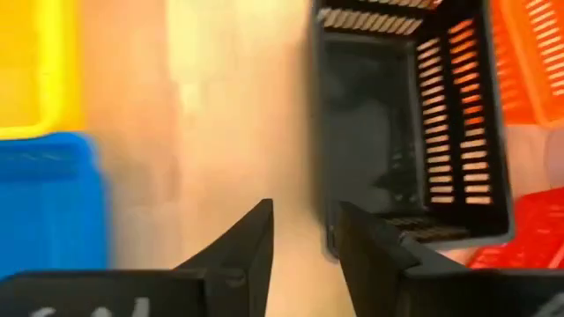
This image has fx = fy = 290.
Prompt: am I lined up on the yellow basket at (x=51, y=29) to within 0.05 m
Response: No

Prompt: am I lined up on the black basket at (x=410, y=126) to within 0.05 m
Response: No

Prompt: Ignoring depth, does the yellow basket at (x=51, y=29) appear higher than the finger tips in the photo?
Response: Yes.

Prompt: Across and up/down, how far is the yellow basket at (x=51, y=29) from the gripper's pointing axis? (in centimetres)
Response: Shift 10.6 cm left and 6.5 cm up.

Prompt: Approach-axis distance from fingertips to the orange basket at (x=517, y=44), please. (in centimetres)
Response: About 10.4 cm.

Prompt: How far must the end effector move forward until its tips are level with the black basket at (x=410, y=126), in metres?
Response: Around 0.115 m to go.

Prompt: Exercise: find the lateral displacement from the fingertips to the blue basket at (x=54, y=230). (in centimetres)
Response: From here, 13.4 cm left.

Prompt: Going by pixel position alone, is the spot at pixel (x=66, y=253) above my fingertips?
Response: No.

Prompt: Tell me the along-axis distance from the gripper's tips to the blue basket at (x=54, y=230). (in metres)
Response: 0.035 m ahead.

